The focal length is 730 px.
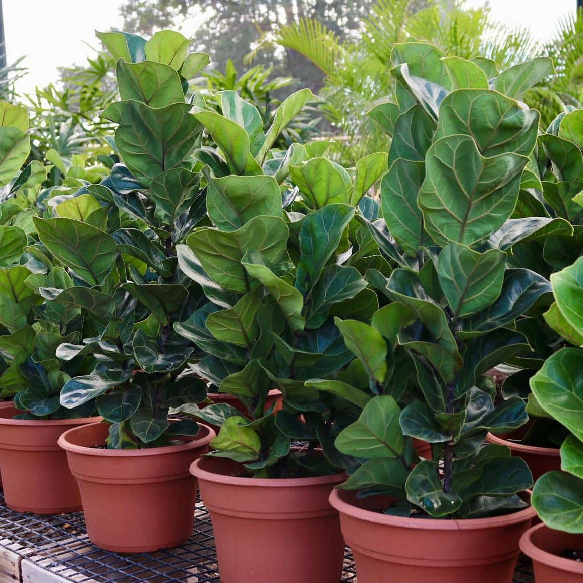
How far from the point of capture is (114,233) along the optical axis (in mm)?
1269

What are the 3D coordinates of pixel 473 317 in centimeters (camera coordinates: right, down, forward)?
(23, 3, 91)

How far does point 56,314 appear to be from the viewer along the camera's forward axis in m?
1.44

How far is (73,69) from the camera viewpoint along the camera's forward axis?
14.4ft

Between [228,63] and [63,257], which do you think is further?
[228,63]

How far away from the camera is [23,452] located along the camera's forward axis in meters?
1.46

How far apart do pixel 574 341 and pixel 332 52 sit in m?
6.00

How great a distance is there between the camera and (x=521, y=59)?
16.3 feet

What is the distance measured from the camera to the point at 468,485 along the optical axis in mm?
929

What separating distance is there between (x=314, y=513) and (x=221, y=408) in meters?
0.23

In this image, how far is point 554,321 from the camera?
0.78m

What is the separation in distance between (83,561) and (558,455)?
771mm

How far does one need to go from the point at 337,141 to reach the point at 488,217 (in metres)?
4.69

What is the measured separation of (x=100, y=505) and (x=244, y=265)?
0.59 meters

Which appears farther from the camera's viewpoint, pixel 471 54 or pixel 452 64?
pixel 471 54

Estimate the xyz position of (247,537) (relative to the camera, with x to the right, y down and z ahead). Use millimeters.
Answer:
(-62, 352, 1041)

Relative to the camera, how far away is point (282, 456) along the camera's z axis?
1.05 meters

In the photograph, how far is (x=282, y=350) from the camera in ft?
3.36

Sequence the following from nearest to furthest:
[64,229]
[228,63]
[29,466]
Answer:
[64,229]
[29,466]
[228,63]

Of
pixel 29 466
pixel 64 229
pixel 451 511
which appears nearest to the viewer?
pixel 451 511

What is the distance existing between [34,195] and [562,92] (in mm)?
3776

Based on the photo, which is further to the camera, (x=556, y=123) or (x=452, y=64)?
(x=556, y=123)

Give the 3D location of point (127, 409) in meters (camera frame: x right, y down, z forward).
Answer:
(-0.28, 0.20, 1.25)
